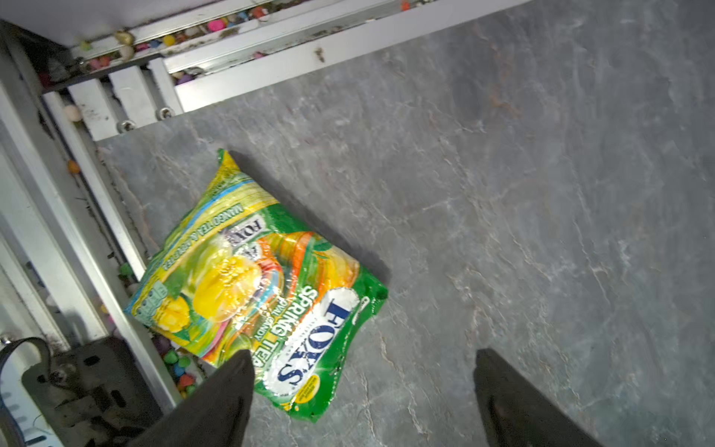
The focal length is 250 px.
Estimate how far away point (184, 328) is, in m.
0.177
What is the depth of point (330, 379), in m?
0.197
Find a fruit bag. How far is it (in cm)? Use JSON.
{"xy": [247, 283], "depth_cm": 17.1}
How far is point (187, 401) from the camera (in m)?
0.071
